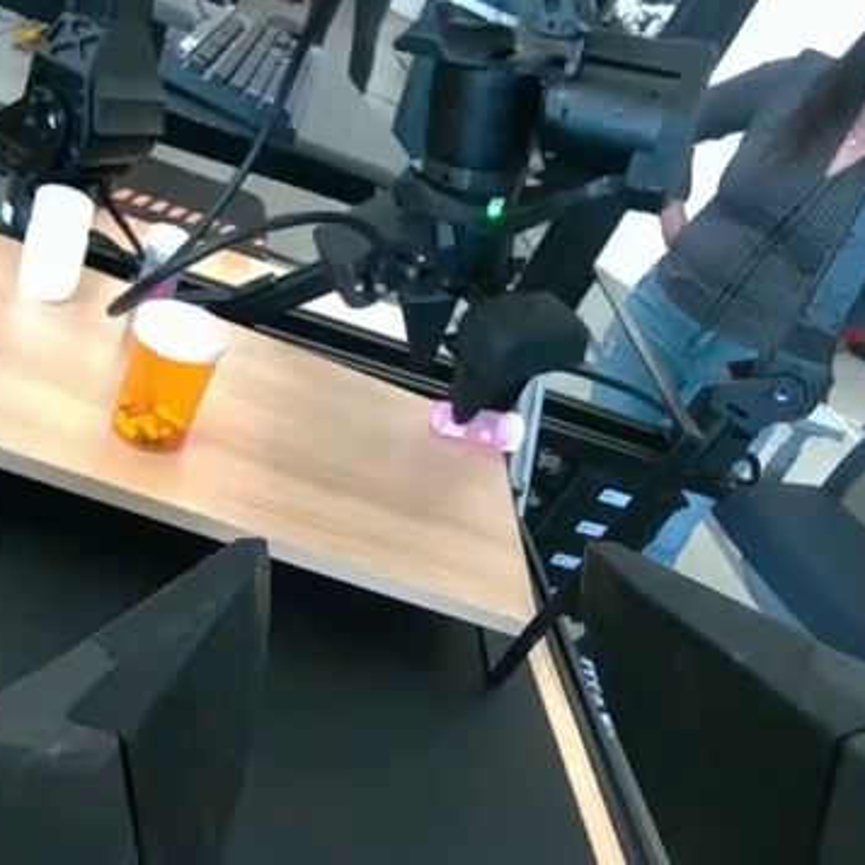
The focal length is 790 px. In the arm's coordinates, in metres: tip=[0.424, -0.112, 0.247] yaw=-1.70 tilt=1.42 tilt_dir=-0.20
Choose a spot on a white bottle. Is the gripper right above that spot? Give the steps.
White bottle: at (64, 207)
Where the gripper would land: below the picture
Offset right in the picture ≈ -0.146 m
Offset up in the picture ≈ 0.366 m
Picture right, in the arm's axes = (cos(yaw), sin(yaw)) = (cos(-1.70), sin(-1.70)) = (-0.129, -0.992)
Picture up, in the arm's axes = (-sin(yaw), cos(yaw)) = (0.992, -0.129)
Move = offset right · picture right + offset up · picture up = -0.146 · (-0.129, -0.992) + 0.366 · (0.992, -0.129) = (0.382, 0.098) m
Goal = tip + move = (0.424, -0.112) + (0.382, 0.098) = (0.806, -0.014) m
Length of the move = √(0.382² + 0.098²) = 0.394 m
Lined up (within 0.02 m)? 0.394 ≥ 0.02, so no
